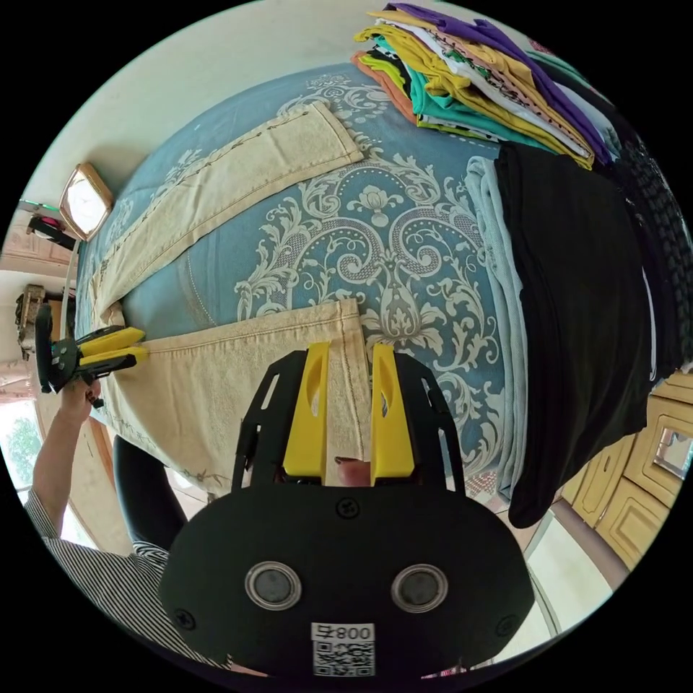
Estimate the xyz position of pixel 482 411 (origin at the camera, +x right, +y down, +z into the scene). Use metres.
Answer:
(0.149, 0.066, 0.193)

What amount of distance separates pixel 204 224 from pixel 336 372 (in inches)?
12.45

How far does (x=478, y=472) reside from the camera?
0.639 ft

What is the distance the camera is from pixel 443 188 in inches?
7.59

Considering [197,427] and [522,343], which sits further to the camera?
[197,427]

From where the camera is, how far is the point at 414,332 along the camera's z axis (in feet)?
0.67

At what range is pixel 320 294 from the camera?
0.709 feet

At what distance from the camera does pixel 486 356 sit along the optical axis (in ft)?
0.63

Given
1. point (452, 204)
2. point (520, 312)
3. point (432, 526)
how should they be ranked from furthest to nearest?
point (452, 204) → point (520, 312) → point (432, 526)

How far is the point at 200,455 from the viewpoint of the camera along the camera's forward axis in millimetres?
237

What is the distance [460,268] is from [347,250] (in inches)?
5.03

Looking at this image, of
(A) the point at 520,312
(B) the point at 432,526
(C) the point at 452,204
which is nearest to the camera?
(B) the point at 432,526

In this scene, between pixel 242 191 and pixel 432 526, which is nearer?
pixel 432 526

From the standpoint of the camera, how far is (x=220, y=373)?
0.764 ft

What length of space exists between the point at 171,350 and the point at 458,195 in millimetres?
466

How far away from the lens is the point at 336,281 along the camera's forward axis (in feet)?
0.70

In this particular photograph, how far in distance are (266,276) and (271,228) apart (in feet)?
0.22

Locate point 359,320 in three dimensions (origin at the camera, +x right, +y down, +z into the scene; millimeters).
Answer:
(11, -33, 210)

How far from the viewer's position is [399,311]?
205 millimetres

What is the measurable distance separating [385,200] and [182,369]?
361 mm

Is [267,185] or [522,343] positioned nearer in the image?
[522,343]

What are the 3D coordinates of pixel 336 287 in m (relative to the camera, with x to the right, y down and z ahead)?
(-0.014, -0.071, 0.214)

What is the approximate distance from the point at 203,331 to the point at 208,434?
0.479 ft
